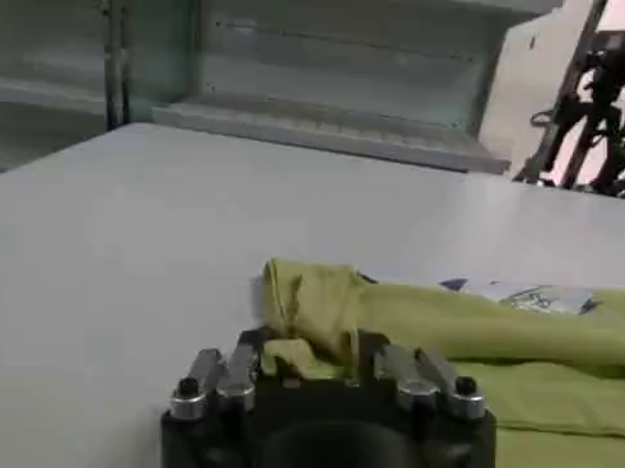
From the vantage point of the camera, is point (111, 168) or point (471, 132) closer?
point (111, 168)

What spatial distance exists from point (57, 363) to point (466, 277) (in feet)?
0.917

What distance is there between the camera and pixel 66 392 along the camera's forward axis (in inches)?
6.92

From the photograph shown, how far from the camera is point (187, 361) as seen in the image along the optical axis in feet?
0.672

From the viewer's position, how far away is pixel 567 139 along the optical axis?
128.3 cm

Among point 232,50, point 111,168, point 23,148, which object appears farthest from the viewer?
point 23,148

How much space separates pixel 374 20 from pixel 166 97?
0.661 m

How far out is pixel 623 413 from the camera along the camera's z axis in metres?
0.212

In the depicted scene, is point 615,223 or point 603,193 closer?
point 615,223

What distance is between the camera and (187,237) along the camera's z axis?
0.323 meters

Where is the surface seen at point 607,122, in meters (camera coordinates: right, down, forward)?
(0.785, -0.297, 1.162)

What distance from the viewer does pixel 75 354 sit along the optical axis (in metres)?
0.197

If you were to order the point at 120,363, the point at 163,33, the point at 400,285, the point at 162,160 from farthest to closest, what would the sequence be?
the point at 163,33 → the point at 162,160 → the point at 400,285 → the point at 120,363

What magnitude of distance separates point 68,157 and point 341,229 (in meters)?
0.315

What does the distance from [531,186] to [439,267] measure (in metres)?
0.373

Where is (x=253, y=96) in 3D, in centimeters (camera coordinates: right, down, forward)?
(-19.5, -45.4, 137.7)

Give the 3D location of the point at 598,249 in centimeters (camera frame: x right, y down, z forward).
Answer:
(28.4, 1.6, 43.1)

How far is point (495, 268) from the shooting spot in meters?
0.355

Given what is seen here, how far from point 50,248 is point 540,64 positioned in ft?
4.837

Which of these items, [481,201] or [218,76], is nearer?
[481,201]

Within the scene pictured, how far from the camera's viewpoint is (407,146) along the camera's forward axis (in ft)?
3.535

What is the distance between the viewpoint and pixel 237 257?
0.306 meters

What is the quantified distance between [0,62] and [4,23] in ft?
0.427
